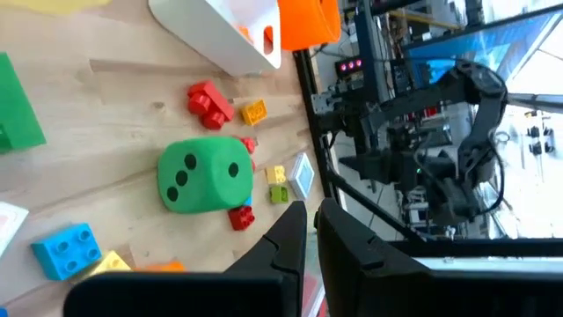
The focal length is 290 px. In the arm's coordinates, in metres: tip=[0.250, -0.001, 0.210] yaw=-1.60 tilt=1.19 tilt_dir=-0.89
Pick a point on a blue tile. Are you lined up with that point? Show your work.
Blue tile: at (67, 251)
Going straight down, the gripper lands at: (30, 229)
Gap right in the image ≈ 0.018 m
Gap up in the image ≈ -0.015 m
Image right, in the arm's axes = (cos(yaw), sin(yaw)) = (cos(-1.60), sin(-1.60)) = (-0.029, -1.000)
Image up, in the arm's axes = (-sin(yaw), cos(yaw)) = (1.000, -0.029)
Move = gap right · image right + gap up · image up = 0.018 · (-0.029, -1.000) + (-0.015) · (1.000, -0.029) = (-0.016, -0.018) m
New position = tip + move = (0.250, -0.001) + (-0.016, -0.018) = (0.234, -0.019) m
Length of the move = √((-0.016)² + (-0.018)²) = 0.024 m
Lined up (within 0.02 m)? 0.024 ≥ 0.02, so no
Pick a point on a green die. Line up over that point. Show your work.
Green die: at (206, 176)
Going straight down, the gripper lands at: (30, 229)
Gap right in the image ≈ 0.104 m
Gap up in the image ≈ 0.056 m
Image right, in the arm's axes = (cos(yaw), sin(yaw)) = (cos(-1.60), sin(-1.60)) = (-0.029, -1.000)
Image up, in the arm's axes = (-sin(yaw), cos(yaw)) = (1.000, -0.029)
Move = gap right · image right + gap up · image up = 0.104 · (-0.029, -1.000) + 0.056 · (1.000, -0.029) = (0.053, -0.106) m
New position = tip + move = (0.250, -0.001) + (0.053, -0.106) = (0.303, -0.107) m
Length of the move = √(0.053² + (-0.106)²) = 0.119 m
Lined up before the move (within 0.02 m)? 0.119 ≥ 0.02, so no
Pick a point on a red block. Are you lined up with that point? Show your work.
Red block: at (241, 216)
Going straight down, the gripper lands at: (30, 229)
Gap right in the image ≈ 0.238 m
Gap up in the image ≈ 0.033 m
Image right, in the arm's axes = (cos(yaw), sin(yaw)) = (cos(-1.60), sin(-1.60)) = (-0.029, -1.000)
Image up, in the arm's axes = (-sin(yaw), cos(yaw)) = (1.000, -0.029)
Move = gap right · image right + gap up · image up = 0.238 · (-0.029, -1.000) + 0.033 · (1.000, -0.029) = (0.026, -0.239) m
New position = tip + move = (0.250, -0.001) + (0.026, -0.239) = (0.276, -0.240) m
Length of the move = √(0.026² + (-0.239)²) = 0.240 m
Lined up (within 0.02 m)? 0.240 ≥ 0.02, so no
